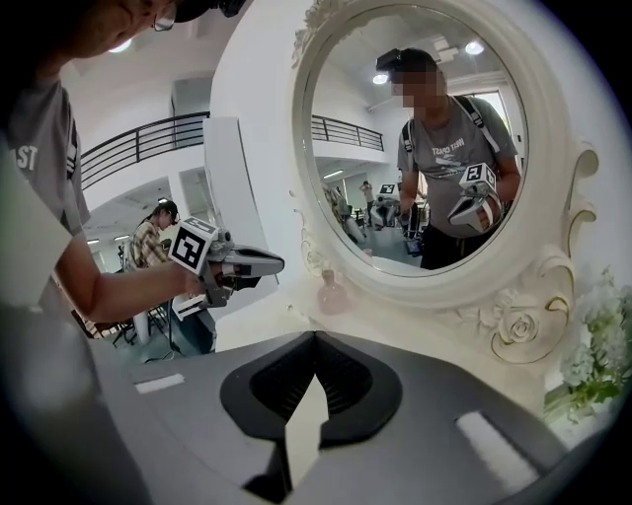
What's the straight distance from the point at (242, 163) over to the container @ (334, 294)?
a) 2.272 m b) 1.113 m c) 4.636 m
b
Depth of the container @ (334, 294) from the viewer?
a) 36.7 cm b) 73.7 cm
a
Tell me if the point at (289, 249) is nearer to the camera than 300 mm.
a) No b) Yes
a
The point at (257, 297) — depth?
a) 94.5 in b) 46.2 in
b
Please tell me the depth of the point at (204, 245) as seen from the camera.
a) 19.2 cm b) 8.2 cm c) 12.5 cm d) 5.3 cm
a
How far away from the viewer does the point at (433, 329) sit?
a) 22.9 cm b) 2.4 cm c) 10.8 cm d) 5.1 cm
a
